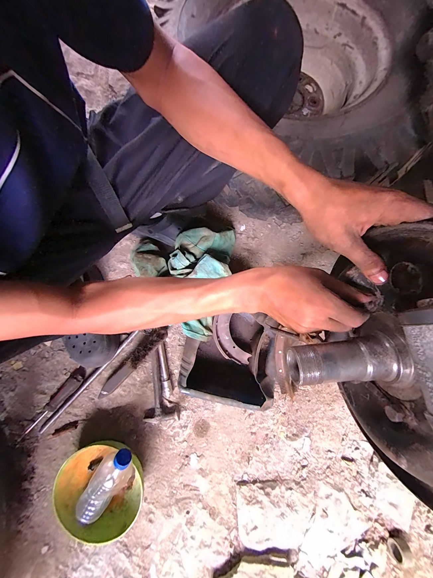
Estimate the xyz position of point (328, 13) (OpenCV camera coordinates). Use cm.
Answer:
(31.3, -76.9, 60.9)

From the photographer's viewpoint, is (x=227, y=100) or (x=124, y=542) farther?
(x=124, y=542)

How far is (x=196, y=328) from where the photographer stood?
531 millimetres

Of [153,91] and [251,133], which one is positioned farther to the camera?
[153,91]

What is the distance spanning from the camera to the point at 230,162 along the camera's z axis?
284 millimetres

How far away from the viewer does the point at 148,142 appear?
347mm

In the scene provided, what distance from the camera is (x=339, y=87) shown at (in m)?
0.65

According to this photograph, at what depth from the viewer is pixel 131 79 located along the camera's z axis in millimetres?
263

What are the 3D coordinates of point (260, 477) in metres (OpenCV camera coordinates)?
(0.110, 0.470, 0.542)

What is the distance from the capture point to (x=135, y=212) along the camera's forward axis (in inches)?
15.97

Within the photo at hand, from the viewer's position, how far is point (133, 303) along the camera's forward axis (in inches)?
10.77

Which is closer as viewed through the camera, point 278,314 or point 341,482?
point 278,314

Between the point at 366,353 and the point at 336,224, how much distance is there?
0.13 metres

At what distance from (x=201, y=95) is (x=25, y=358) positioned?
2.272 ft

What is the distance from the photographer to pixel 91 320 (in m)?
0.27

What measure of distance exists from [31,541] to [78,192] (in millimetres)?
782

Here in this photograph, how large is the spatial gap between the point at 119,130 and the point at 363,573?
108.3 centimetres

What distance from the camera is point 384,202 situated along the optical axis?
19.2cm

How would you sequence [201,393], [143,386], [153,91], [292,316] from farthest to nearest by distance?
[143,386] → [201,393] → [153,91] → [292,316]

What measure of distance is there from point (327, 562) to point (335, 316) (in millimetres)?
712

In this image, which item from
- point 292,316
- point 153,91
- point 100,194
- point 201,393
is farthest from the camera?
point 201,393

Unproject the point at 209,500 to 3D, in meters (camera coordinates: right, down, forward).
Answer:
(-0.018, 0.520, 0.537)

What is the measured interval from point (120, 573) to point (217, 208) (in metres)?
0.94
